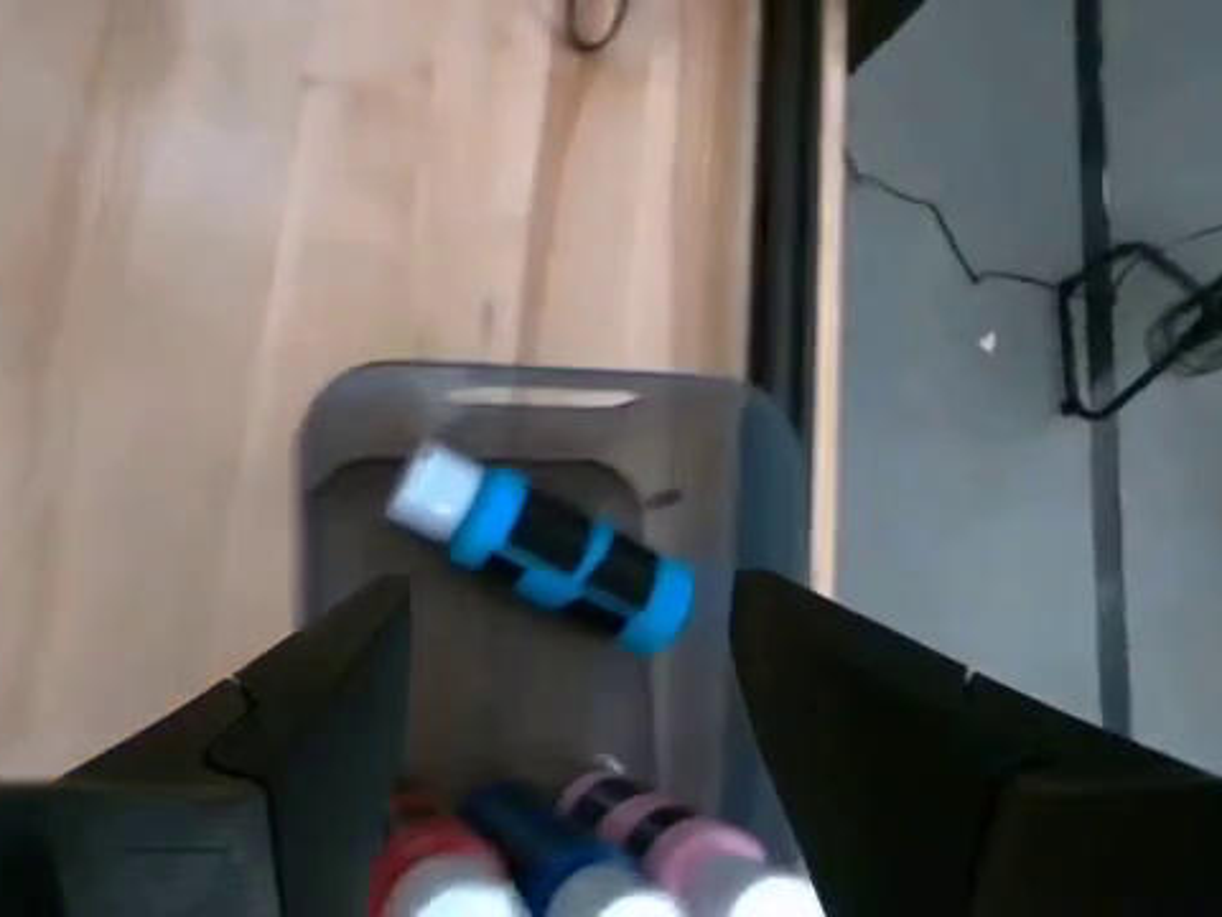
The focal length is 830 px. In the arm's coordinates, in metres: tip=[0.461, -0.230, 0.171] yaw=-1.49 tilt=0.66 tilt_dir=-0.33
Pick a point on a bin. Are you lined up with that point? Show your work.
Bin: pixel (441, 676)
Spot straight below the gripper: (381, 634)
Error right in the picture ~ 0.021 m
Error up in the picture ~ -0.014 m
Picture right, in the arm's axes = (cos(yaw), sin(yaw)) = (cos(-1.49), sin(-1.49)) = (0.081, -0.997)
Picture up, in the arm's axes = (-sin(yaw), cos(yaw)) = (0.997, 0.081)
Move = error right * picture right + error up * picture up = 0.021 * (0.081, -0.997) + (-0.014) * (0.997, 0.081) = (-0.012, -0.022) m
New position = tip + move = (0.461, -0.230) + (-0.012, -0.022) = (0.449, -0.252) m
Length of the move = sqrt((-0.012)**2 + (-0.022)**2) = 0.025 m
Lined up (within 0.02 m)? 0.025 >= 0.02, so no
